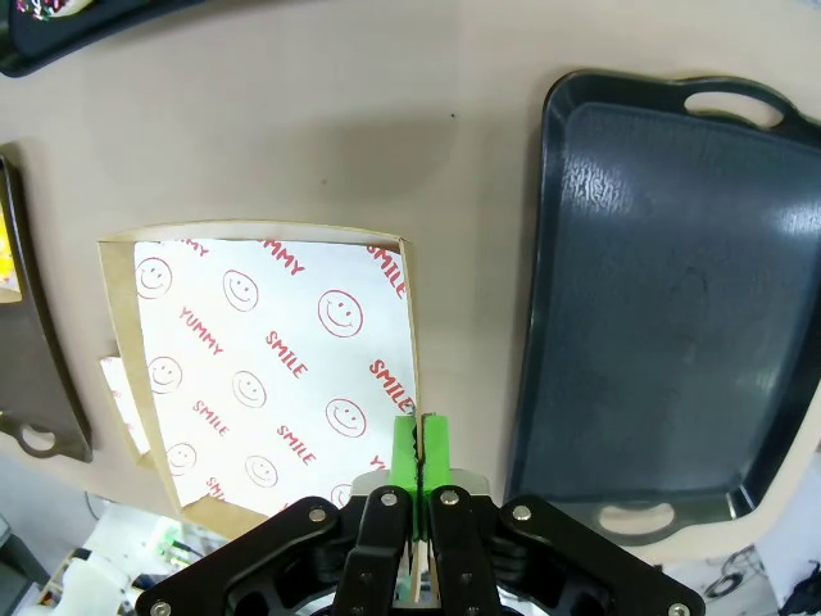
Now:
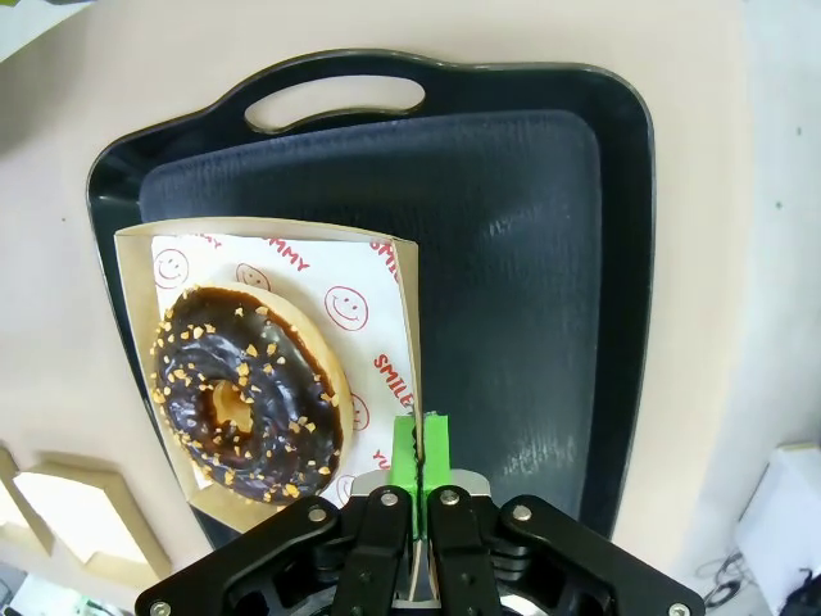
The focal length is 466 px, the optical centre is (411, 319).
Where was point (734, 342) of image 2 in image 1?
out of view
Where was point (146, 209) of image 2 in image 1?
[571, 134]
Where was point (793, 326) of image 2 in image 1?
out of view
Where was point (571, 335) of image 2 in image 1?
[805, 288]
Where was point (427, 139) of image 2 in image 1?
[768, 148]
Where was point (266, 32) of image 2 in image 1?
[688, 39]
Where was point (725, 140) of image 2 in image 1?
out of view
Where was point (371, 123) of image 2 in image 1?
[743, 128]
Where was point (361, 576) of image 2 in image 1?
on the gripper
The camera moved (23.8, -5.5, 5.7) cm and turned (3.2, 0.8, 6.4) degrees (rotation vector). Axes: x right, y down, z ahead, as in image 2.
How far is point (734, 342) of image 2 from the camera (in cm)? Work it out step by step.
Match in image 1: out of view, so can't triangulate
Depth by eye ≈ 24.0 cm
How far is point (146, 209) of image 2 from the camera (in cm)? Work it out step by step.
Match in image 1: (571, 134)
Lens distortion: too large to triangulate
Depth by eye ≈ 22.9 cm
